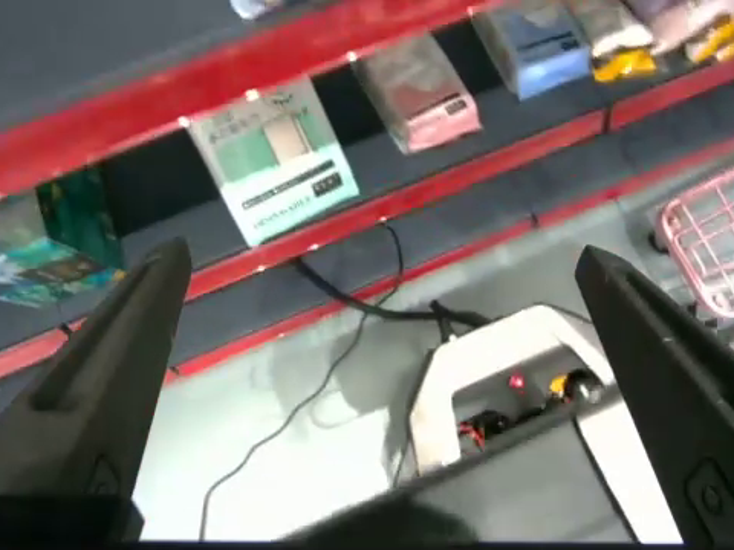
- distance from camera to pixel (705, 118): 1.191 m
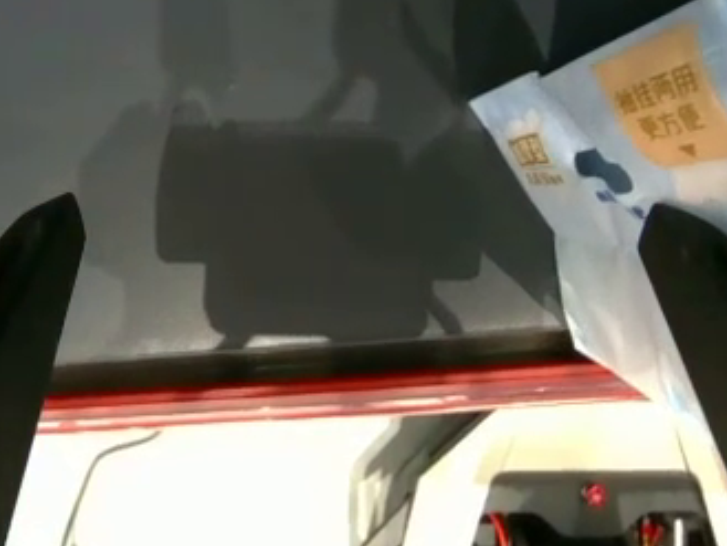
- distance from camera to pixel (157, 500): 1.145 m
